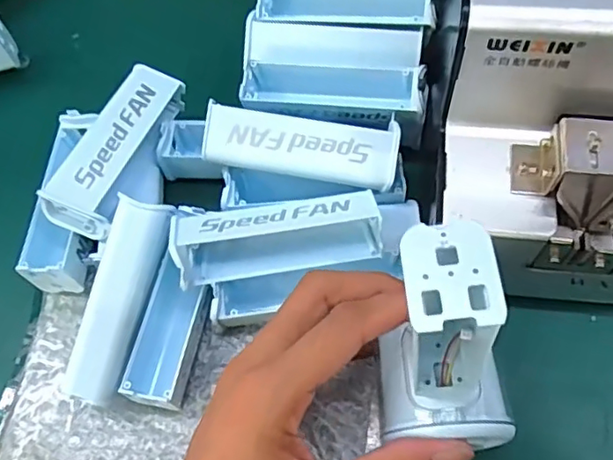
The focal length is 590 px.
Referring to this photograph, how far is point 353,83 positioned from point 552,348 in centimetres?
18.5

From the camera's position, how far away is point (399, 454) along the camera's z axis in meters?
0.233

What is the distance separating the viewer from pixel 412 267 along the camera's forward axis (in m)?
0.168

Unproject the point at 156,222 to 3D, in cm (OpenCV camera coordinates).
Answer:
(-7.4, -0.4, 29.2)

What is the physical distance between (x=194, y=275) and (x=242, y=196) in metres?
0.067

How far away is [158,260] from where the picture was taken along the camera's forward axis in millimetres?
297

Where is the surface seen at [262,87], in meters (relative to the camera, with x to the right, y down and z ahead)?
(-0.027, -0.085, 0.351)

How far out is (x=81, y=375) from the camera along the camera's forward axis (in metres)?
0.277

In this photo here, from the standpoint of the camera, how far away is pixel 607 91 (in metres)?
0.241

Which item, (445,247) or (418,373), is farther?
(418,373)

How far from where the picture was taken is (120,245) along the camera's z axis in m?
0.283

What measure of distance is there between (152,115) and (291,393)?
0.185 metres

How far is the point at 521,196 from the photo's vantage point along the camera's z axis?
0.837ft

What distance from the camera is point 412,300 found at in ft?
0.538

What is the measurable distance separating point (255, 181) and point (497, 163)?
140 millimetres

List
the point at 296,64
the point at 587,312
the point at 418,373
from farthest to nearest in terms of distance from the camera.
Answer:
1. the point at 296,64
2. the point at 587,312
3. the point at 418,373

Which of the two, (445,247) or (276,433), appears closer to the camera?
(445,247)

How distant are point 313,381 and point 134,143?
17.1 centimetres

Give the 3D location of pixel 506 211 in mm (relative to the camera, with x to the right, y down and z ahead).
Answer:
(87, -8, 254)

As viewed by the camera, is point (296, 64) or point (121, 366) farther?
point (296, 64)

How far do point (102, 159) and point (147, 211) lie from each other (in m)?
0.046

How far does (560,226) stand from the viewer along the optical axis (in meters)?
0.249

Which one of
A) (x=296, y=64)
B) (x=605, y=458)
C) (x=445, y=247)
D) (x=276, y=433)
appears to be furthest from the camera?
(x=296, y=64)
